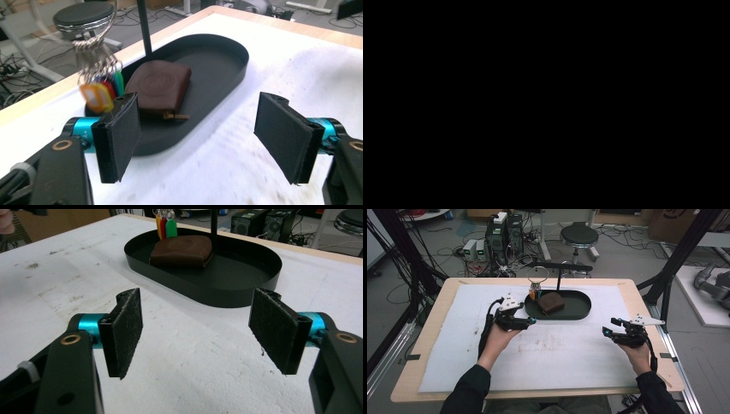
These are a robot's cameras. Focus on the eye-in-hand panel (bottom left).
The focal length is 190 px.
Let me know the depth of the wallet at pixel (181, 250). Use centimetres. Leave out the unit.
32.5
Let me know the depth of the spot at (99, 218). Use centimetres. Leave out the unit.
151.3
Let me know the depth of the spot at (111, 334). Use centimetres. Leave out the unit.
7.5
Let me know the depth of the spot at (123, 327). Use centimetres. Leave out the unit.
8.5
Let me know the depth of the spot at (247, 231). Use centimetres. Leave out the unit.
156.6
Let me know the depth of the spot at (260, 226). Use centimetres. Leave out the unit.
159.1
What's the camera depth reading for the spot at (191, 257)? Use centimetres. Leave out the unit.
31.6
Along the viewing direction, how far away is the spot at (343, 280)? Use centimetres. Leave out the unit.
26.6
